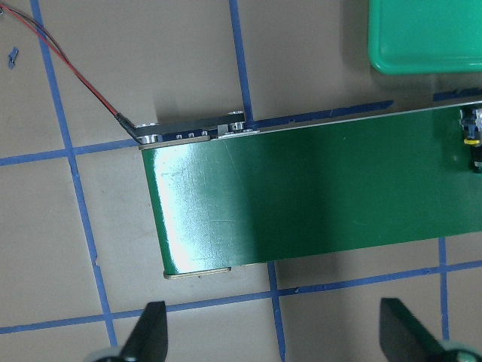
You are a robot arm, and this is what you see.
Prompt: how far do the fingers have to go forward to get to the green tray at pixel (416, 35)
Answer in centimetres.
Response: 30.1 centimetres

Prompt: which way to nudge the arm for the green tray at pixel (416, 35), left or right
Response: right

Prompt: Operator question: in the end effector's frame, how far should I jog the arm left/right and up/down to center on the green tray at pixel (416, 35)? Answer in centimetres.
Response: right by 20.1 centimetres; up by 20.8 centimetres

